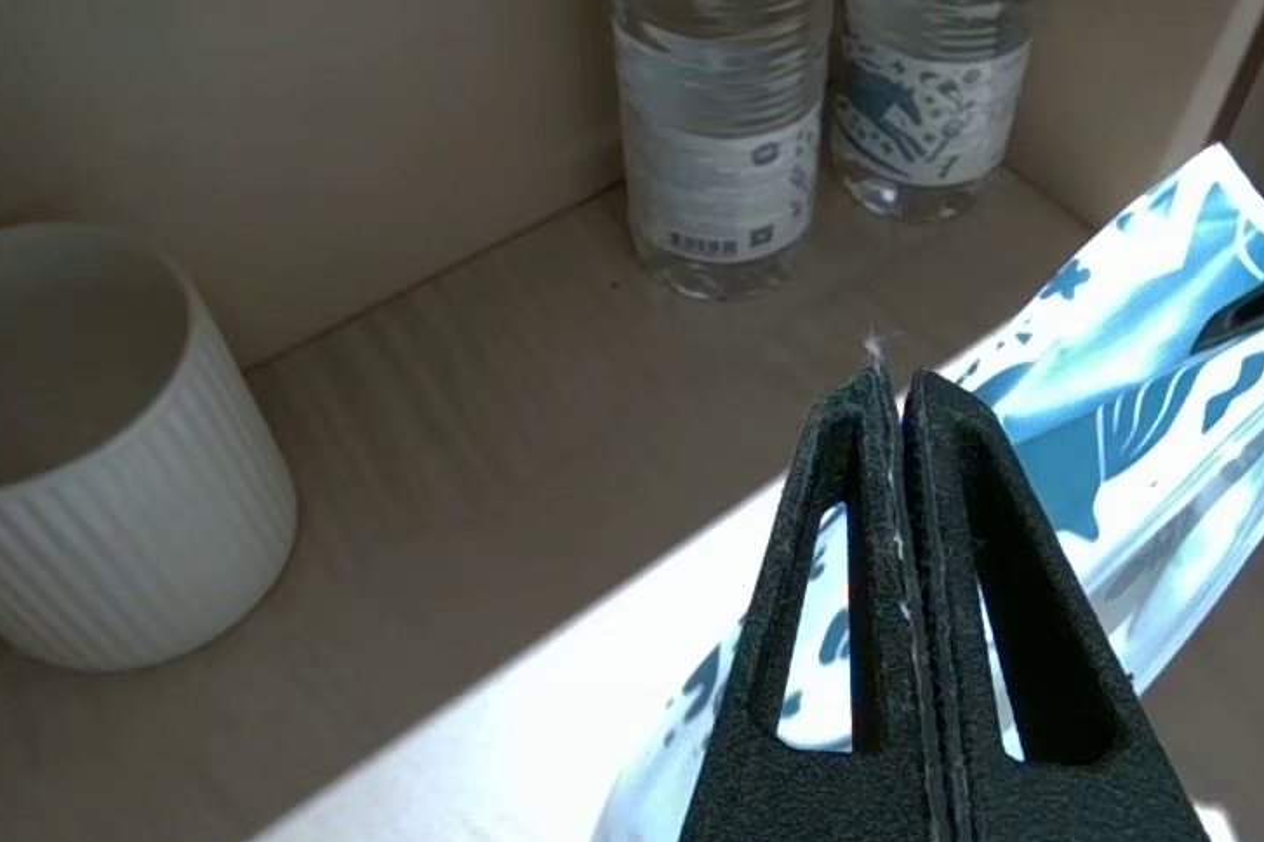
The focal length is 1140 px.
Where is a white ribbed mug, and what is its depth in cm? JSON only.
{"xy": [14, 447], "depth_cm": 31.5}
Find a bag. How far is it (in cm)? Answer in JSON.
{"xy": [1160, 364], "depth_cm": 23.4}
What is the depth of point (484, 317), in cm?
41.7
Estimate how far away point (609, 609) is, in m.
0.350
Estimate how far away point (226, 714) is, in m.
0.324
